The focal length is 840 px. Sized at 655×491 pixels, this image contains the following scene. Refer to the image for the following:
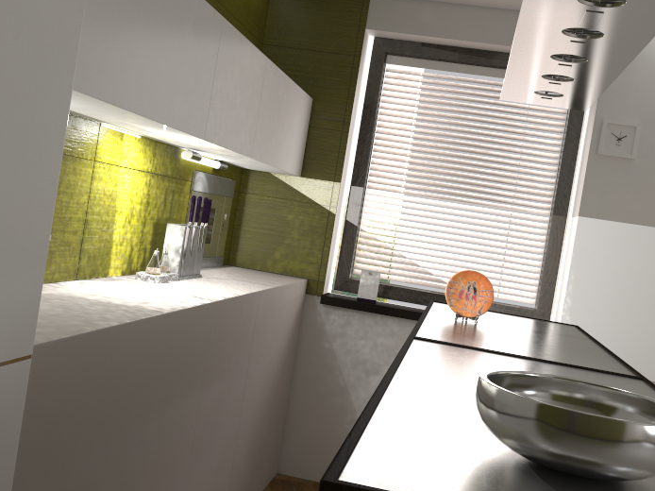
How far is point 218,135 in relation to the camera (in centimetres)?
305

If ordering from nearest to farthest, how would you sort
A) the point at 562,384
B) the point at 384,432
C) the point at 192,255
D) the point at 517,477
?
the point at 517,477, the point at 384,432, the point at 562,384, the point at 192,255

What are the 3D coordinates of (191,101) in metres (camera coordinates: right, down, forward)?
(-0.44, -0.47, 2.71)

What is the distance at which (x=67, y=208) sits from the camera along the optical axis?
2.71 meters

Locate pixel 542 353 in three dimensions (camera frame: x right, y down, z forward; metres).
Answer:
(0.65, 0.33, 2.54)

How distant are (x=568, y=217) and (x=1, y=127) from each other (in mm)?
3743

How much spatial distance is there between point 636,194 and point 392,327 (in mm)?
1427

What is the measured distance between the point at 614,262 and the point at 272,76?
6.44 ft

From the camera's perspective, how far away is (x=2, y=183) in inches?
57.8

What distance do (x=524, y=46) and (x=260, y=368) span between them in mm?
2030

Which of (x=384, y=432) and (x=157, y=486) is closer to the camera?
(x=384, y=432)

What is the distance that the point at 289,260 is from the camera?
4611mm

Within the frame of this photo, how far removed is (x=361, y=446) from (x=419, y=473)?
0.11 metres

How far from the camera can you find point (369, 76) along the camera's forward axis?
4.69 metres

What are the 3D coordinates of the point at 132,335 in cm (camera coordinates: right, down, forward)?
(-51, 24, 220)

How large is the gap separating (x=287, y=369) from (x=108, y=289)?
1.82 m

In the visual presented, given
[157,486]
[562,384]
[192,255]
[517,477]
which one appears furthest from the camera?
[192,255]

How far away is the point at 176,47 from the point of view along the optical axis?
252 cm

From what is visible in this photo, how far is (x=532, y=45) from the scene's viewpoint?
2.29m

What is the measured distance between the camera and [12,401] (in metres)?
1.63

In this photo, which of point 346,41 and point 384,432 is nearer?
point 384,432

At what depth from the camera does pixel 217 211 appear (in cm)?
427

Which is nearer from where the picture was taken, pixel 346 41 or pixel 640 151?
pixel 640 151
